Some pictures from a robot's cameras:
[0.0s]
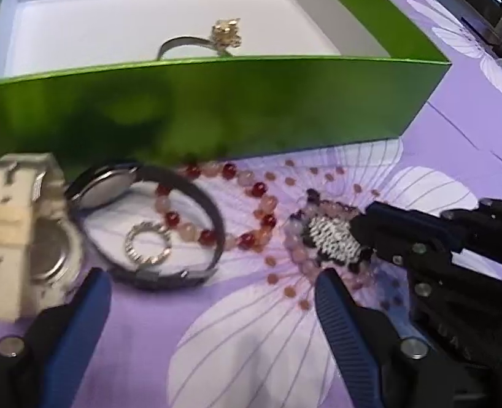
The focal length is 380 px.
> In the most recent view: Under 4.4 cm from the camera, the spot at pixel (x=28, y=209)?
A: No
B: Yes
A: No
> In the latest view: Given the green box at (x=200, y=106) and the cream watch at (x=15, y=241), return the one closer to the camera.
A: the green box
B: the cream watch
B: the cream watch
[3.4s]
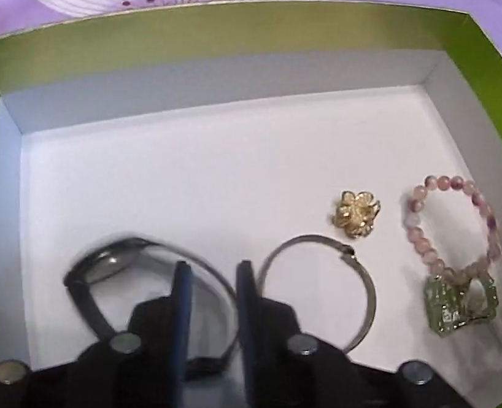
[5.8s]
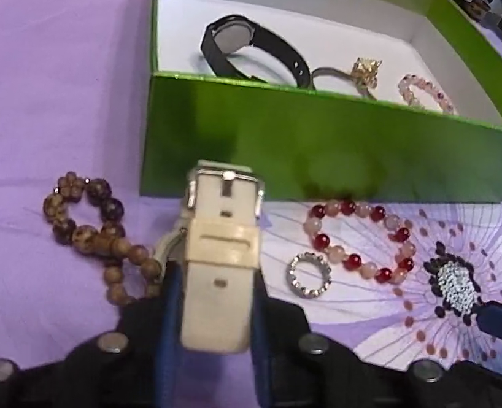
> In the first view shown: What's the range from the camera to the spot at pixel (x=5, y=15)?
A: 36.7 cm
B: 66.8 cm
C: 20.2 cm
C: 20.2 cm
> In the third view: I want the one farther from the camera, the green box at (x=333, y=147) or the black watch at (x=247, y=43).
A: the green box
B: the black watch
B: the black watch
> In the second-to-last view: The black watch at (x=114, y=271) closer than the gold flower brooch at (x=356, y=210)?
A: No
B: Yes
B: Yes
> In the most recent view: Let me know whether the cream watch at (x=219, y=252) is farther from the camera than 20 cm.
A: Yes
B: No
B: No
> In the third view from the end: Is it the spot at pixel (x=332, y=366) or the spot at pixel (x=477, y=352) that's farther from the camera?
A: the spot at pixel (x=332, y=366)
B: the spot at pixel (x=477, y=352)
A: the spot at pixel (x=332, y=366)
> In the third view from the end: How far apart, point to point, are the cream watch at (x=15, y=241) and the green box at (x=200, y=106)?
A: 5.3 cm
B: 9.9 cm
B: 9.9 cm
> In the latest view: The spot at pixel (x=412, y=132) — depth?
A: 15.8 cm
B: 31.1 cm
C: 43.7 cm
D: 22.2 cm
A: 15.8 cm
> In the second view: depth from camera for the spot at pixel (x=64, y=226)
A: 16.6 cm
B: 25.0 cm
A: 16.6 cm
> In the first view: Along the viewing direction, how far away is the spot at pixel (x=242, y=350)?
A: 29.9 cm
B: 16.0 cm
B: 16.0 cm
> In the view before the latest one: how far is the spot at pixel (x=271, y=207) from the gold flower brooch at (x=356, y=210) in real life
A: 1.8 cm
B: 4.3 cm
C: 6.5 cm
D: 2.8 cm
B: 4.3 cm
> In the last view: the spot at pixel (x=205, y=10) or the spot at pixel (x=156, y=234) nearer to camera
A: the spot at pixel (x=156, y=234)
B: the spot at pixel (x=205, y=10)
A: the spot at pixel (x=156, y=234)
